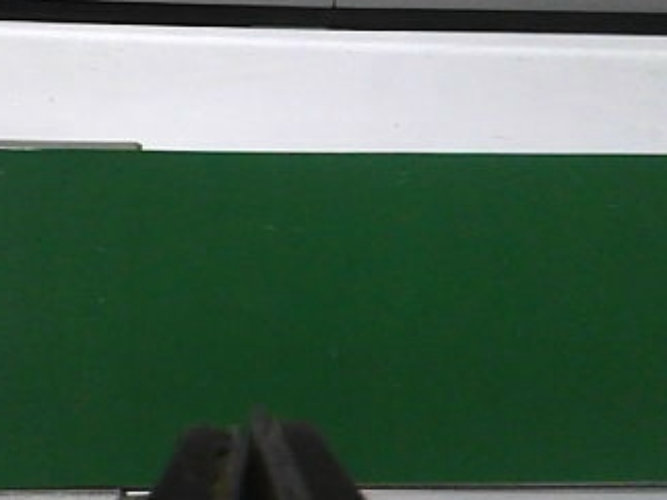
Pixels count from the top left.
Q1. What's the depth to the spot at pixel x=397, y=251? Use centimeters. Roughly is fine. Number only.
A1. 38

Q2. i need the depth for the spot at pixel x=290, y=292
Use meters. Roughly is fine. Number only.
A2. 0.36

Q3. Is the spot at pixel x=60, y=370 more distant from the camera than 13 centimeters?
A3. Yes

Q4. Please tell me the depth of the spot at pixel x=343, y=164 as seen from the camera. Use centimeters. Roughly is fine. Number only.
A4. 41

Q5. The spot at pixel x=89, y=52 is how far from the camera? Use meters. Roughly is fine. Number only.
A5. 0.55

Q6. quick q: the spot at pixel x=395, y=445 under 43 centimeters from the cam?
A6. Yes

